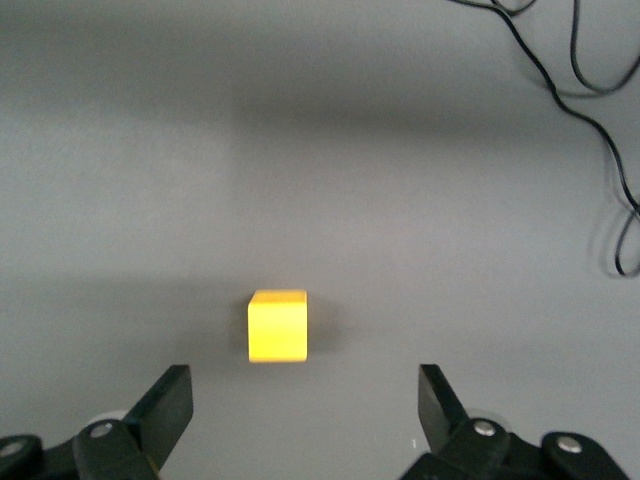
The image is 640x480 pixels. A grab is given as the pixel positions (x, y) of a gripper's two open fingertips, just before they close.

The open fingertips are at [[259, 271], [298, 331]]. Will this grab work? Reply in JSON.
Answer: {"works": false, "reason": "finger_hits_object"}

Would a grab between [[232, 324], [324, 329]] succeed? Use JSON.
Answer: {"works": true}

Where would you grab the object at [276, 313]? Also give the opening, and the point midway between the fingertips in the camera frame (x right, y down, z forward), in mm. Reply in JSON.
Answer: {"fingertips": [[241, 324], [316, 323]], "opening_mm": 68, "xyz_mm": [-40, 75, 353]}

